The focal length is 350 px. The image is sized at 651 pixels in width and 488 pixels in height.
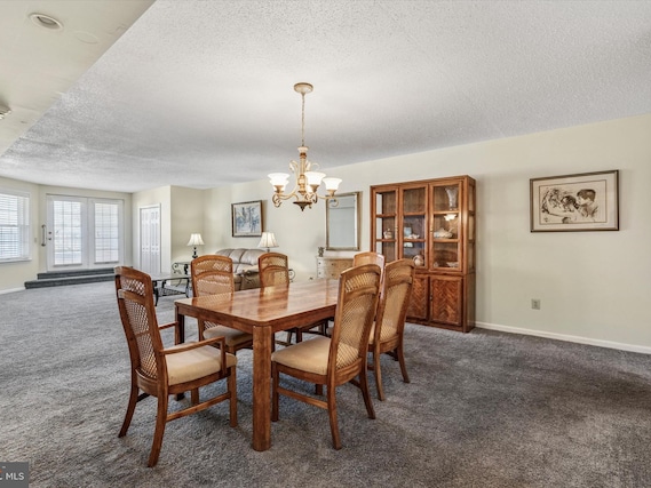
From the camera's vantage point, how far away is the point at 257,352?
1.89m

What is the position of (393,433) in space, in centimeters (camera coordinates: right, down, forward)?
(39, 112, 208)

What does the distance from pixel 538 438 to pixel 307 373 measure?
4.54ft

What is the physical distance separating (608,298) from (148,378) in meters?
4.34

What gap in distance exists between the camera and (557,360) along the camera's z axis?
11.0 feet

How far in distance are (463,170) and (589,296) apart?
6.55 ft

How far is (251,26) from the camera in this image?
2.03 meters

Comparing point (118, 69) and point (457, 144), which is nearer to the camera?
point (118, 69)

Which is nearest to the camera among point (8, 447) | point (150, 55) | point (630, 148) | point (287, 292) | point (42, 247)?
point (8, 447)

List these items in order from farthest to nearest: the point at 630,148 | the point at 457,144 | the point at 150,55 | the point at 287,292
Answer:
the point at 457,144
the point at 630,148
the point at 287,292
the point at 150,55

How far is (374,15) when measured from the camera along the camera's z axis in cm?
194

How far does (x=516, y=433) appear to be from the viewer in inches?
82.8

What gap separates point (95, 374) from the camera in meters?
2.91

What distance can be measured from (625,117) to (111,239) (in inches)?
409

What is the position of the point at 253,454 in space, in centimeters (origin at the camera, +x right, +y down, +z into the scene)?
(-39, 112, 186)

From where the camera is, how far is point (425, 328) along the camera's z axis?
444 cm

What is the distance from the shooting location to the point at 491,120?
12.2ft

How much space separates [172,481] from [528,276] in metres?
4.10

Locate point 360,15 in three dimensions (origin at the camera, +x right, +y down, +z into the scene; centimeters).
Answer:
(19, -126, 194)

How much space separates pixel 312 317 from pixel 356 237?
3.52m

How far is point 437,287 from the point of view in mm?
4457

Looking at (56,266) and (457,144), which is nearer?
(457,144)

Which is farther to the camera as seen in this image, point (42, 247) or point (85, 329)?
point (42, 247)
